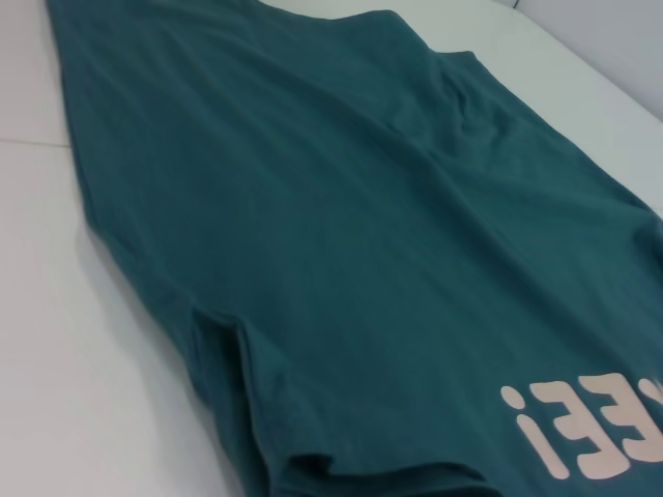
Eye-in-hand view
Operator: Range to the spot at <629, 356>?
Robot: I'd estimate 368 millimeters.
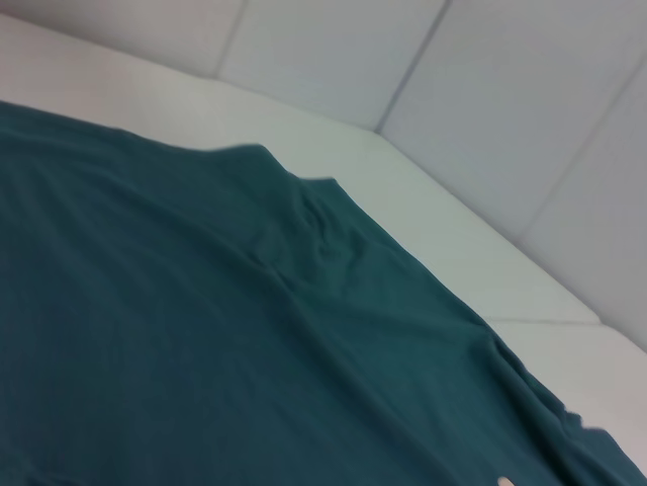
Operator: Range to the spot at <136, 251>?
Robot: I'd estimate 445 millimeters.
